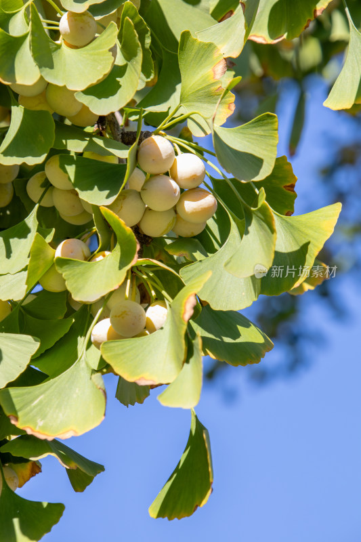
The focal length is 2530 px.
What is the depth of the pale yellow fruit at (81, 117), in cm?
172.1
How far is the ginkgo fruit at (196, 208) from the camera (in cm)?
171.0
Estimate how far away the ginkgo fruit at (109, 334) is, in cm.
168.6
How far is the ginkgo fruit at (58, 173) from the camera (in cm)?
170.2
